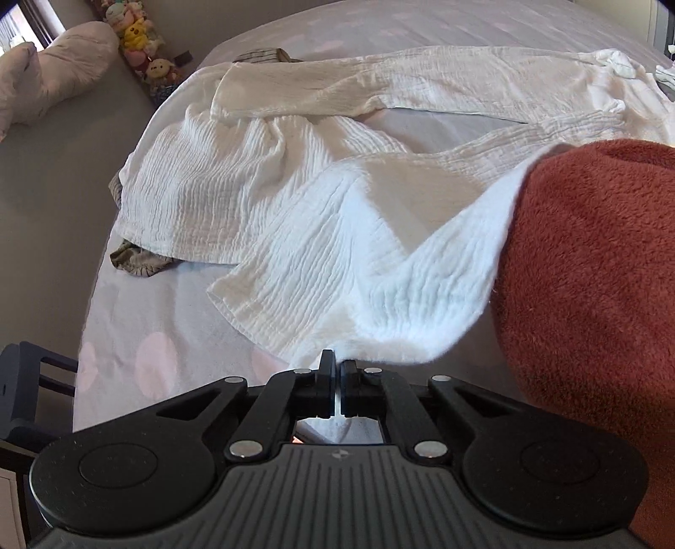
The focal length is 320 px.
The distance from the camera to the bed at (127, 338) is 11.9 in.
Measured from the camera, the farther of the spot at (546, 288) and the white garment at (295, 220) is the white garment at (295, 220).
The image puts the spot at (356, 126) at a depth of 13.7 in.
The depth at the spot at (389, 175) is 10.0 in.
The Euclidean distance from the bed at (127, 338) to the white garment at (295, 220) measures 9.5 in.
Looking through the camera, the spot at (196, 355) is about 10.5 in away.
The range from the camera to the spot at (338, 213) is 9.6 in.
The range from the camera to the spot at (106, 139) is 46.6 in.
